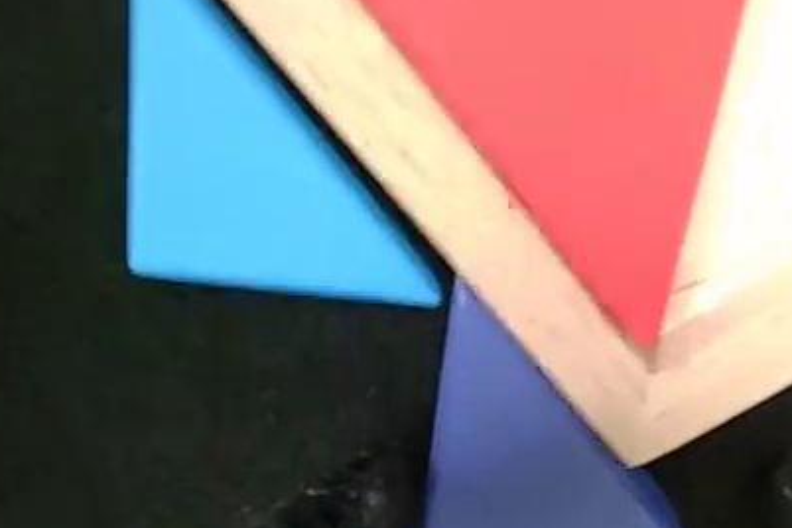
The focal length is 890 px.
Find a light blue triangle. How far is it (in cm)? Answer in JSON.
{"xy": [237, 170], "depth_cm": 9.8}
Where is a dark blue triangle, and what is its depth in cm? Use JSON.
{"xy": [515, 521], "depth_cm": 12.1}
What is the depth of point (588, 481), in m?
0.12
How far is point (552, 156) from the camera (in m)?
0.10
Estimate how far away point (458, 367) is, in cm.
11.1
